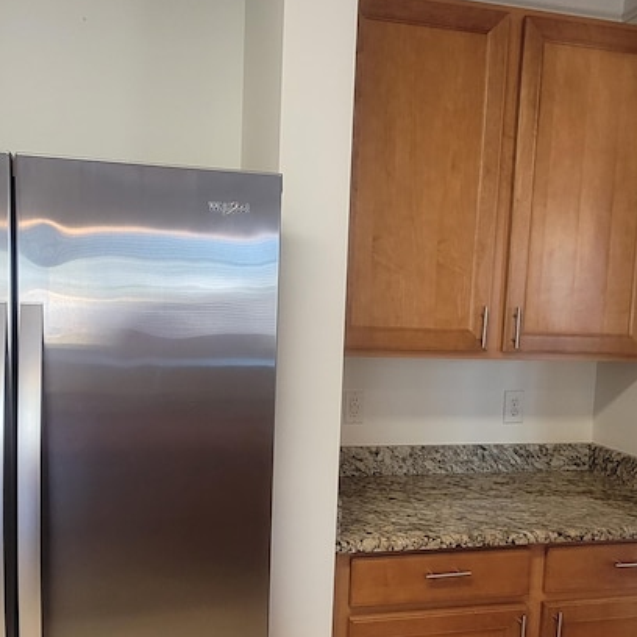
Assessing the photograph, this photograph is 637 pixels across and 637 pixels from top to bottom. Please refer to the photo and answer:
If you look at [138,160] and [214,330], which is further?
[138,160]

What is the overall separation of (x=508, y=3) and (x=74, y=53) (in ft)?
4.73

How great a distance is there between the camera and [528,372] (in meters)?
2.43

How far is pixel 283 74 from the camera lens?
153 centimetres

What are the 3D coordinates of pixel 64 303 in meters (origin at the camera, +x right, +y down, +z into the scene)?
(-0.46, -0.03, 1.19)

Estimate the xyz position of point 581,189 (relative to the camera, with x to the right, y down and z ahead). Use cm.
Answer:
(82, -40, 211)

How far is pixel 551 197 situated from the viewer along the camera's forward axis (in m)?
2.08

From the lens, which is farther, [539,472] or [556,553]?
[539,472]

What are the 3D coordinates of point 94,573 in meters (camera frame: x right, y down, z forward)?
(-0.43, 0.49, 1.22)

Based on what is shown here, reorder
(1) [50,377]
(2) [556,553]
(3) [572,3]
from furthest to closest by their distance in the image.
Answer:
(3) [572,3], (2) [556,553], (1) [50,377]

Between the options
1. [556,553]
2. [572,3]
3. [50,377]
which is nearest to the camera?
[50,377]

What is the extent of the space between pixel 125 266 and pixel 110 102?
3.35 ft

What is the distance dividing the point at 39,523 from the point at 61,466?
0.36ft

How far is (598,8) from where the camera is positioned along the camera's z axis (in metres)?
2.39

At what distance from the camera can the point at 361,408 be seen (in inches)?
88.7

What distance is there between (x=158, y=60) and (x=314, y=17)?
28.3 inches

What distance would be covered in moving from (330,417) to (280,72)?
2.68 feet

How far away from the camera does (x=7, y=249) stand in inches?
45.4

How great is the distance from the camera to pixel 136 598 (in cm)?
124

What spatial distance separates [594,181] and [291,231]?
111cm

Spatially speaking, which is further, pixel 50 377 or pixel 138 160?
pixel 138 160

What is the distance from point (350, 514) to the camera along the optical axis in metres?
1.83

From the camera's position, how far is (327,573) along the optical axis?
5.23 ft
